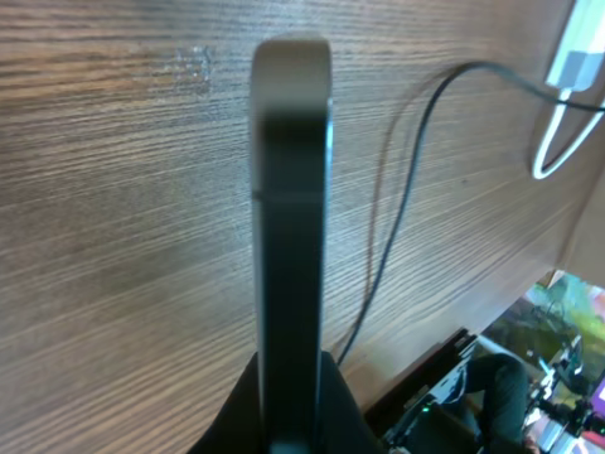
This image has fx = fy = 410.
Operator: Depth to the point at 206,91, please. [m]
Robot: 0.154 m
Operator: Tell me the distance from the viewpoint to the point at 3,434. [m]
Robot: 0.156 m
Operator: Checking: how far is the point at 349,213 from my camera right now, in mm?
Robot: 250 mm
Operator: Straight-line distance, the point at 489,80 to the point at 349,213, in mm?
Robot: 153 mm
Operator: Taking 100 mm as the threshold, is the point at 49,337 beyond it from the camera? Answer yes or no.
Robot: Yes
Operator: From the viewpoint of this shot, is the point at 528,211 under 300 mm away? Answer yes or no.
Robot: No
